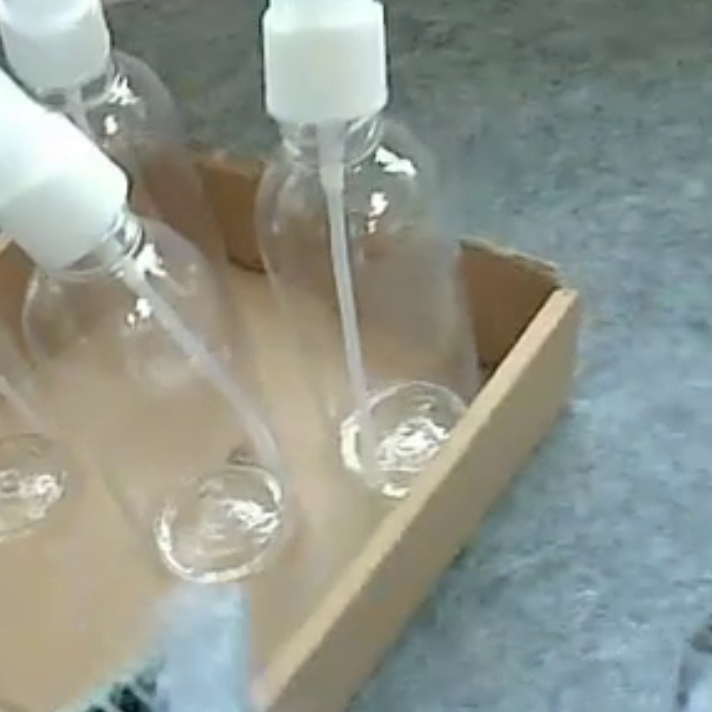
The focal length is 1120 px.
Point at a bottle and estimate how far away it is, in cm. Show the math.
Pixel: (354, 237)
Endpoints: (256, 201), (428, 158)
Apparent span = sqrt((428 - 256)^2 + (201 - 158)^2) = 177 px
Actual span: about 3.6 cm
Depth = focal length * actual span / apparent span = 1120 * 3.6 / 177 = 22.8 cm
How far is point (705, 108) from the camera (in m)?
0.342
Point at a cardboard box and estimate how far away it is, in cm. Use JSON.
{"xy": [28, 623], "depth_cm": 28.6}
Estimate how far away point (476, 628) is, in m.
0.262
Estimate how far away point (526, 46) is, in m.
0.376
